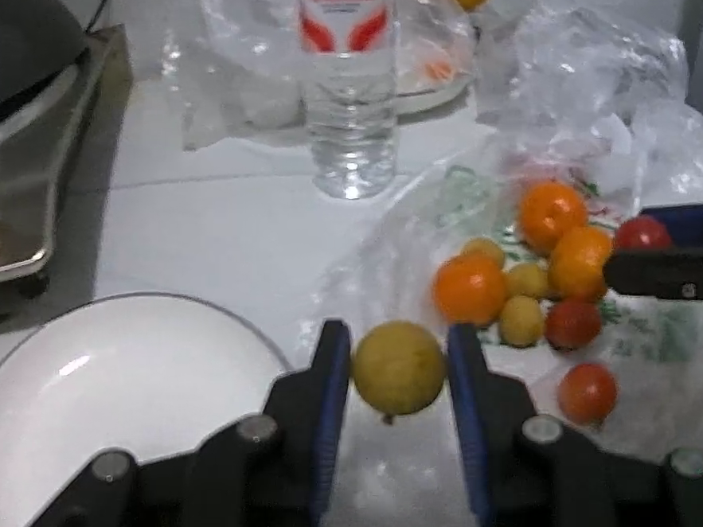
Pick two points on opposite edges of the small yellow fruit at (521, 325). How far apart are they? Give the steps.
Physical size ~ 2.6 cm
Opposite edges: (521, 296), (521, 347)
Apparent size = 347 - 296 = 51 px
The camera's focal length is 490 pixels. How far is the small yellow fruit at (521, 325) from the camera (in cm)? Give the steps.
Depth = focal length * physical size / apparent size = 490 * 2.6 / 51 = 25.0 cm
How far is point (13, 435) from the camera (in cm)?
16.7
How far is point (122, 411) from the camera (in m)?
0.20
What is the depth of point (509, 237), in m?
0.32
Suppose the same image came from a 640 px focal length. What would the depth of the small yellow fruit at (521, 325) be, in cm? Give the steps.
Depth = focal length * physical size / apparent size = 640 * 2.6 / 51 = 32.6 cm
